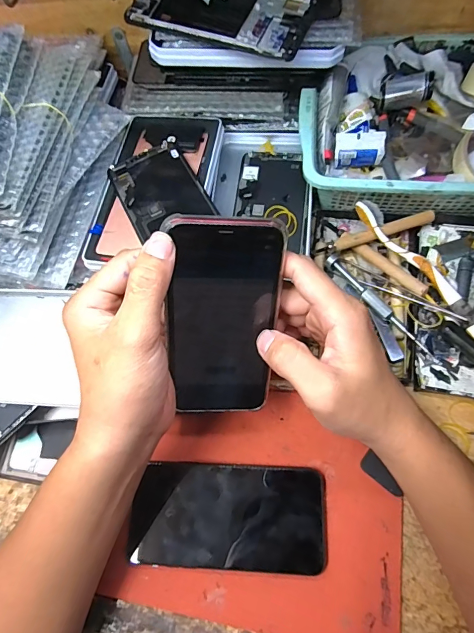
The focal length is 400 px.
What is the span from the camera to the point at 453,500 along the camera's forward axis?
0.798 feet

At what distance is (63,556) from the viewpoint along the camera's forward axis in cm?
25.2

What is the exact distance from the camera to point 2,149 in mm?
305

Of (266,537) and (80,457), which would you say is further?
(266,537)

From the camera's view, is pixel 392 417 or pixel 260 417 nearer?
pixel 392 417

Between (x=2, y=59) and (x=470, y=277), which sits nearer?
(x=2, y=59)

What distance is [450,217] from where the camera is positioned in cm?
39.8

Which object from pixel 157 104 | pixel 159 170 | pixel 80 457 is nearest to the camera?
pixel 80 457

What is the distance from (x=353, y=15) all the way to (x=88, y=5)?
271mm

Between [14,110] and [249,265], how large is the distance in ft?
0.771

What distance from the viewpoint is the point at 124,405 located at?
0.738 feet

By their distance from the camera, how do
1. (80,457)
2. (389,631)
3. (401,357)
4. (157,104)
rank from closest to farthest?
(80,457) < (389,631) < (401,357) < (157,104)

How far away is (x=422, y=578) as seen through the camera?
30.2cm

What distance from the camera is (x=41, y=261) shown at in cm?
35.0

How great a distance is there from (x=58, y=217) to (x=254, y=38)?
0.226 metres

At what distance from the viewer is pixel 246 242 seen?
0.246 metres

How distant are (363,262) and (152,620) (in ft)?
1.180

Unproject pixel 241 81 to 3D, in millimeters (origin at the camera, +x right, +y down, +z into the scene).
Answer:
(4, -235, 397)

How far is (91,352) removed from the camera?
0.232 metres

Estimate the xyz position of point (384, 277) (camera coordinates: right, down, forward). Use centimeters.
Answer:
(14.4, -3.8, 38.7)

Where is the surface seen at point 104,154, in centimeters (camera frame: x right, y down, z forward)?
(-13.1, -16.0, 39.3)

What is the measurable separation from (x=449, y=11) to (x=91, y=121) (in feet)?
1.183

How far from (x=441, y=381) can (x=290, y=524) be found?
0.179m
